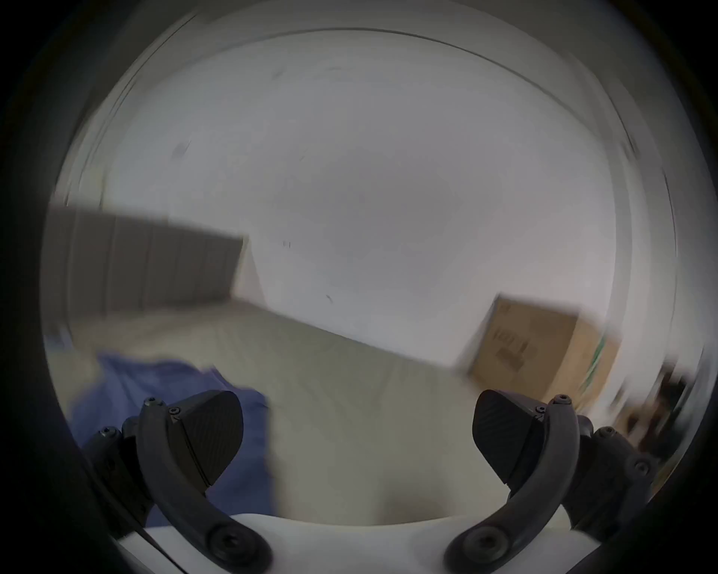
(1) How far away does the surface at (x=274, y=188) sit from the point where this was shot? Round it.
Solution: 113 cm.
(2) Estimate how far the surface at (x=184, y=319) lies from the surface at (x=249, y=195) in the physical scene. Round it.
Solution: 89 cm.
(3) Out of the surface at (x=460, y=157) and the surface at (x=514, y=353), which is closer in?
Solution: The surface at (x=514, y=353).
(4) Which is farther from the spot the photo was taken from, the surface at (x=444, y=249) or the surface at (x=184, y=319)?
Solution: The surface at (x=444, y=249).
(5) How far does the surface at (x=477, y=182) sit from the surface at (x=444, y=249)? Round it.
Solution: 49 cm.
(6) Estimate depth: the surface at (x=477, y=182). Round it.
Solution: 104 cm.
